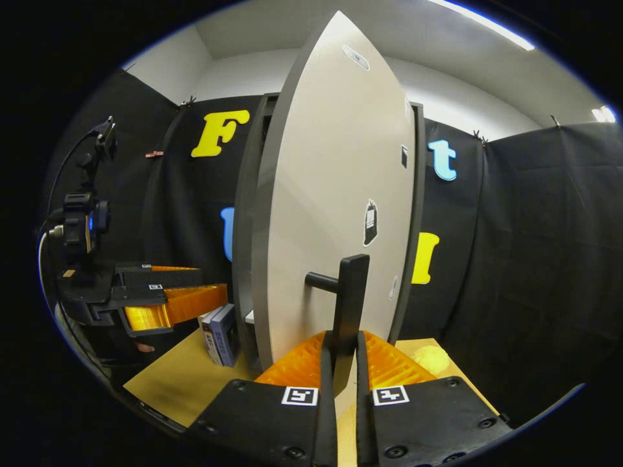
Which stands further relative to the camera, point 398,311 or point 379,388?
point 398,311

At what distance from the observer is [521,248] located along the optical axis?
592 mm

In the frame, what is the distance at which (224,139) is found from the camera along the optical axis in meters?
0.896

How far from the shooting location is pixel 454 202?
2.986 feet

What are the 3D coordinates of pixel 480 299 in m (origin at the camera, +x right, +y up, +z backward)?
(0.911, -0.415, -0.805)

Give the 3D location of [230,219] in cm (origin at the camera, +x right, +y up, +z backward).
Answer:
(-37.9, 7.3, -91.0)

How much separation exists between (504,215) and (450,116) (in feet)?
2.564

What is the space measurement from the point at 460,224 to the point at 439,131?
630mm

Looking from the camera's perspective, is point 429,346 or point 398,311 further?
point 429,346

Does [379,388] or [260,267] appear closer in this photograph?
[379,388]

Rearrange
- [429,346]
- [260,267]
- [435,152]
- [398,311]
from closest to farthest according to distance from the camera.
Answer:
[260,267] < [398,311] < [429,346] < [435,152]

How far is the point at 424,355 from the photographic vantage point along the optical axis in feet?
1.849

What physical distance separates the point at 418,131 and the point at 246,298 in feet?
1.979

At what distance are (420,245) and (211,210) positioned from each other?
1.051 metres

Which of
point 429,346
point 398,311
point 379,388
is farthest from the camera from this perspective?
point 429,346

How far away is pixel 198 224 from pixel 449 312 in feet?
4.921

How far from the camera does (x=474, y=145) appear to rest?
875mm

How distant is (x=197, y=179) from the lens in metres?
0.906

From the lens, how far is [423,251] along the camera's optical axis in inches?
37.07

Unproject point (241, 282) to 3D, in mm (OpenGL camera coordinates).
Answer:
(-167, -128, -458)

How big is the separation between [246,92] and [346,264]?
4.287ft

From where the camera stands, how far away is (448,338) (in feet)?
3.082

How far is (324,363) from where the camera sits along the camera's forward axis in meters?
0.088
